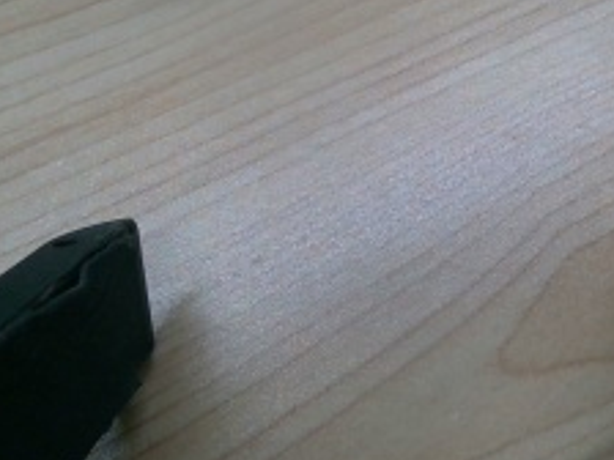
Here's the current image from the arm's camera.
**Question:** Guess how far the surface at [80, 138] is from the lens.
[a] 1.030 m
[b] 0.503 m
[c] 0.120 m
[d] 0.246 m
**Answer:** [c] 0.120 m

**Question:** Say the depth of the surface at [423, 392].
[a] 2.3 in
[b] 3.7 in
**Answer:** [b] 3.7 in

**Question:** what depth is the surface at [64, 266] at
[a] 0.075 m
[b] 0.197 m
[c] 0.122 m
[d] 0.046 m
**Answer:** [a] 0.075 m

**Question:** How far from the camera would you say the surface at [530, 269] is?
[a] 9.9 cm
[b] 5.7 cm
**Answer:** [a] 9.9 cm

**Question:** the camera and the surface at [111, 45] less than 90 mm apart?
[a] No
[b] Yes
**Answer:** [a] No

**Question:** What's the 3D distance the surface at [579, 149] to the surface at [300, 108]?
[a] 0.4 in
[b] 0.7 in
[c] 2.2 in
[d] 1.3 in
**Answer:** [c] 2.2 in

